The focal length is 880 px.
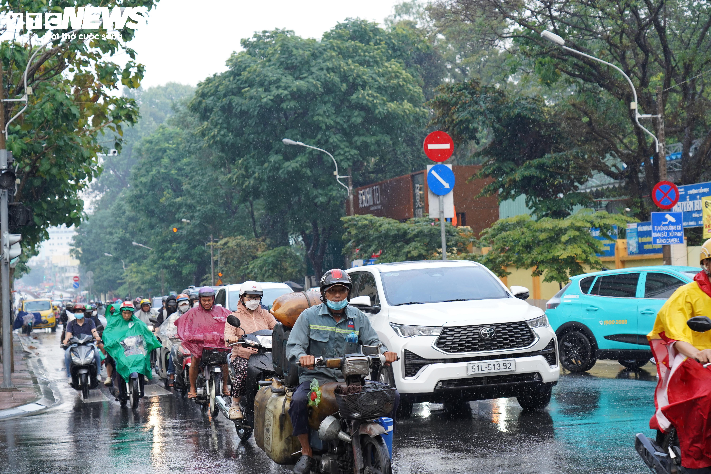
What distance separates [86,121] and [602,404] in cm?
1560

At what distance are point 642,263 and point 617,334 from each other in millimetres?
13236

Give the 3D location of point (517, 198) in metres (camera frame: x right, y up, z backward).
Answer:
(7.62, 1.82, -41.53)

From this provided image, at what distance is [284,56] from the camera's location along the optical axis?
42.2 metres

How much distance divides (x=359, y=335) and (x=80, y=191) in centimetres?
1894

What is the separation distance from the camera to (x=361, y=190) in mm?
47000

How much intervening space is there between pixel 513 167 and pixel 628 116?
433 cm

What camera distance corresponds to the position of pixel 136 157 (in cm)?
7862

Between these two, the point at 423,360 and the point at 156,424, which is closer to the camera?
the point at 423,360

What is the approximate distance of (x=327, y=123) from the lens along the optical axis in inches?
1617

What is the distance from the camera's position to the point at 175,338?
13.4m

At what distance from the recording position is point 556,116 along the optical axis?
97.7 ft

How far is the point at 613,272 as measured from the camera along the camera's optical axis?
555 inches

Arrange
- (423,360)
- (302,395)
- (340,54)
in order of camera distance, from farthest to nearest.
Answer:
(340,54) > (423,360) > (302,395)

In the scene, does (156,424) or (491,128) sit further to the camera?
(491,128)

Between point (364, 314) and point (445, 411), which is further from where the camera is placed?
point (445, 411)

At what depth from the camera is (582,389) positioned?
11867mm

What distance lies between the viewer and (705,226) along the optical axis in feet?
72.1

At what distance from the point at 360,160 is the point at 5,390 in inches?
1122

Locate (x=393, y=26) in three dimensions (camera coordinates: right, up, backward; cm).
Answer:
(214, 1177, -4941)

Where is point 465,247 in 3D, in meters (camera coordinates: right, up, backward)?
(3.61, -0.34, -29.02)

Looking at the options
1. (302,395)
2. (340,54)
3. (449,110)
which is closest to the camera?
(302,395)

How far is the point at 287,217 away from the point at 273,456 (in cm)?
4041
